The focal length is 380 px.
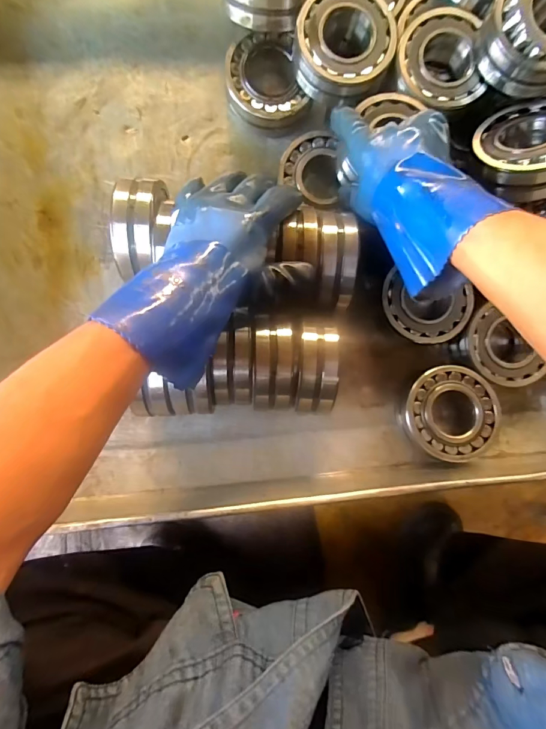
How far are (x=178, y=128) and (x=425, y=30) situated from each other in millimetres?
319

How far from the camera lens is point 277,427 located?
1.642 feet

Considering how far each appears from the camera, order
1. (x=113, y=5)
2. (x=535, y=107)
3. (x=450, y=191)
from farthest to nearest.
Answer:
(x=113, y=5) → (x=535, y=107) → (x=450, y=191)

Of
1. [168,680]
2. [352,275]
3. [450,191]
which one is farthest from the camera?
[352,275]

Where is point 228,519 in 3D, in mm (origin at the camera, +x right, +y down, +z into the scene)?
(-72, 254, 625)

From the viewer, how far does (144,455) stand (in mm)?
483

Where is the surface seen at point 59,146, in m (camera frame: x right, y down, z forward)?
(-0.279, -0.283, 0.497)

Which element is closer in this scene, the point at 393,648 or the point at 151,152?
the point at 393,648

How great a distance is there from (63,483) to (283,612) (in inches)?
6.76

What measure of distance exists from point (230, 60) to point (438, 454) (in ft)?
1.80

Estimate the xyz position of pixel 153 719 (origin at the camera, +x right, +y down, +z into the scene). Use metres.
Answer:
(-0.058, 0.173, 0.186)

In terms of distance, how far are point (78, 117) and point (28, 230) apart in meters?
0.16

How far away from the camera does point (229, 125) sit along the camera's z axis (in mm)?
515

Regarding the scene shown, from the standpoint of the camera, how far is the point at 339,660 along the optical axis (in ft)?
0.91

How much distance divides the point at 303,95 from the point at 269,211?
0.23 m

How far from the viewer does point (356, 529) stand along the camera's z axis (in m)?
0.64

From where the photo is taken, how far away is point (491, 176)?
1.445 feet

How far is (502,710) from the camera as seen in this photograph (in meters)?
0.19

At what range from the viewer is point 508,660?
0.20 meters

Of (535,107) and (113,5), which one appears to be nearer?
(535,107)

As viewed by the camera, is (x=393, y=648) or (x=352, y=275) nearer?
(x=393, y=648)

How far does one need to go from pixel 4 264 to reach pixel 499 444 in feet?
2.26

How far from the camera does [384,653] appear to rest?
0.904ft
